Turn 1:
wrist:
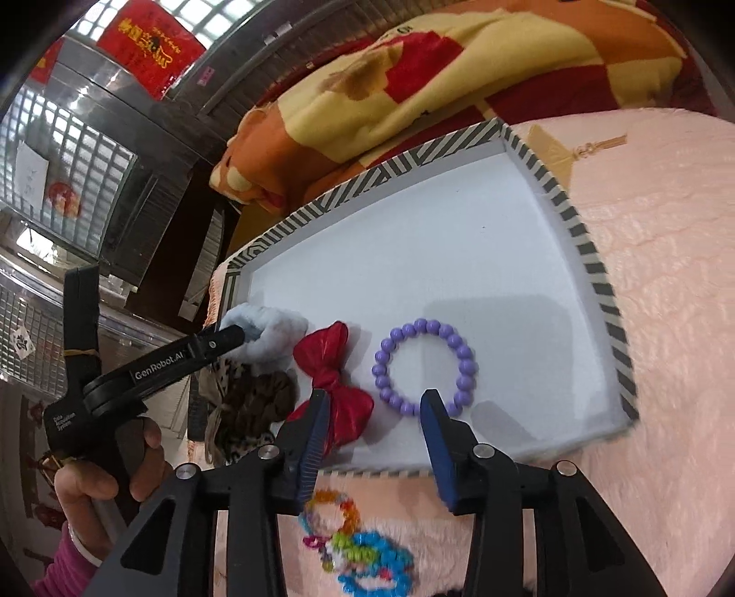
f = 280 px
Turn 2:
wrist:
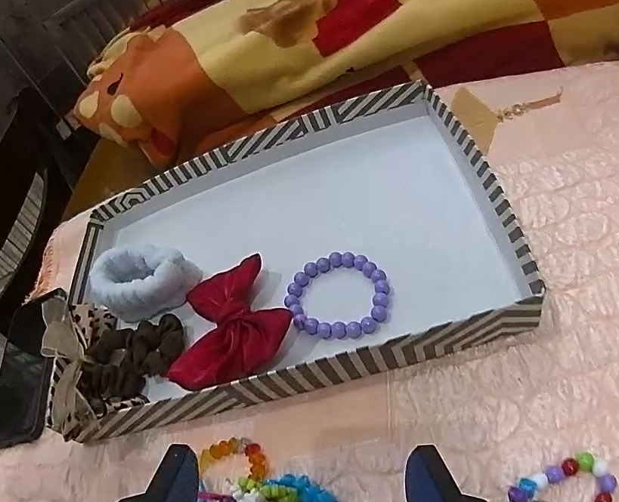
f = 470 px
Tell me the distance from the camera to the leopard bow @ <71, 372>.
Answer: About 27 cm.
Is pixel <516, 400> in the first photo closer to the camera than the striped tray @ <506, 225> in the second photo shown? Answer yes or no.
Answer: Yes.
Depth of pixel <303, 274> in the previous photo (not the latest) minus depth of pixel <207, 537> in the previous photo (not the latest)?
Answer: About 22 cm.
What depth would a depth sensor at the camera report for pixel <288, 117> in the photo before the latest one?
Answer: About 22 cm.
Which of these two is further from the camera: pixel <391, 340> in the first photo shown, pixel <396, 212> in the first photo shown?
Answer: Pixel <396, 212> in the first photo shown.
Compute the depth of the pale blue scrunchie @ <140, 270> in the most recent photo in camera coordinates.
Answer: About 34 cm.
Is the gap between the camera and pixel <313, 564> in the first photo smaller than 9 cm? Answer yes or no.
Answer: No.
